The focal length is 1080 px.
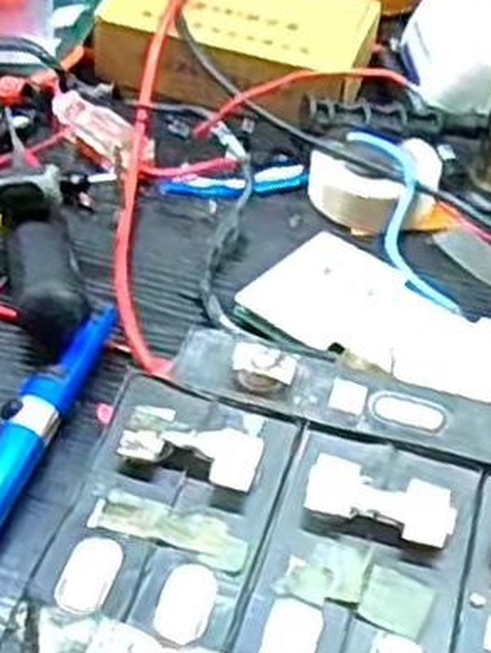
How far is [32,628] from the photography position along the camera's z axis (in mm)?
271

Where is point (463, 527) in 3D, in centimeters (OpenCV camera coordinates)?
(6.3, 5.8, 31.1)

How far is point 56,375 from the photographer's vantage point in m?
0.446

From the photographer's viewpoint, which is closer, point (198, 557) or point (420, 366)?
point (198, 557)

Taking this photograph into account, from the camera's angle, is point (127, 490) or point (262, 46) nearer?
point (127, 490)

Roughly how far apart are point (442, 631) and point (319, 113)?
34.3 centimetres

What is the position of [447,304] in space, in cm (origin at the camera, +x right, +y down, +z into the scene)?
(9.4, -1.0, 50.5)

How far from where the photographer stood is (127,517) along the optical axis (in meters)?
0.300

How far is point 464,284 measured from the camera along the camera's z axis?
535mm

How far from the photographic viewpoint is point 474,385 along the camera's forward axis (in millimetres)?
462

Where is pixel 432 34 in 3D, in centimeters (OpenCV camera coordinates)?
(10.9, -16.9, 64.2)

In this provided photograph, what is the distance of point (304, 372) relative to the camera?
34.4 cm

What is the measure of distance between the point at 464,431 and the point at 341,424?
0.038 meters

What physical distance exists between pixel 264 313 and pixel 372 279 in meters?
0.057

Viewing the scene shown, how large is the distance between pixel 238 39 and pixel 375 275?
18.6cm

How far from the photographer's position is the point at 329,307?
1.624 ft

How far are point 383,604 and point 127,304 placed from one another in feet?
0.777

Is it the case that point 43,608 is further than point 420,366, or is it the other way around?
point 420,366

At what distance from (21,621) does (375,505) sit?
4.09 inches

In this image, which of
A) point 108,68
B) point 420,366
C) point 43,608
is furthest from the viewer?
point 108,68

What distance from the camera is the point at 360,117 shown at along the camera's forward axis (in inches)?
22.64

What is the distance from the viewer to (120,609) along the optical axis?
0.914ft

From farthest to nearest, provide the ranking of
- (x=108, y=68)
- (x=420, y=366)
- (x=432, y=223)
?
(x=108, y=68) → (x=432, y=223) → (x=420, y=366)
